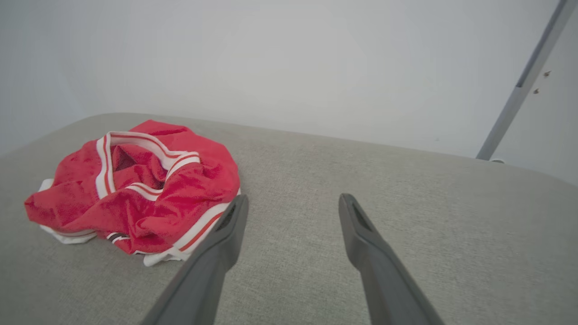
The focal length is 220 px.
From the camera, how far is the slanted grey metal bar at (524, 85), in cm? about 48.1cm
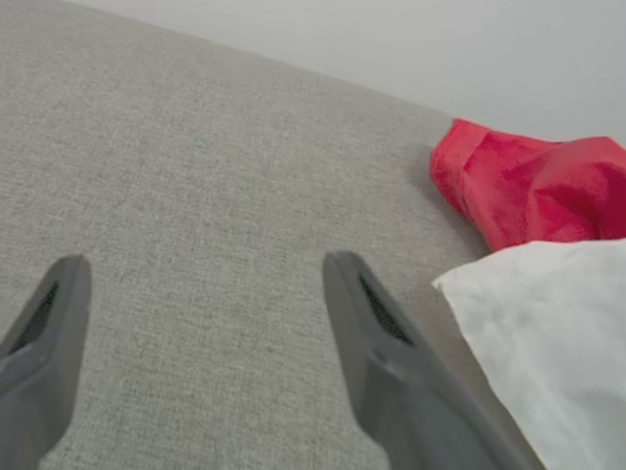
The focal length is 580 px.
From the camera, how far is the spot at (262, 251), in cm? about 25.7cm
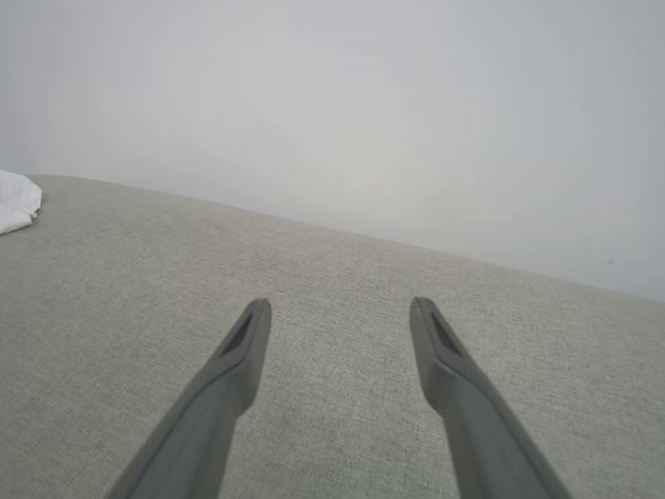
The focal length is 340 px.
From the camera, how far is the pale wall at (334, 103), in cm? about 45.1cm
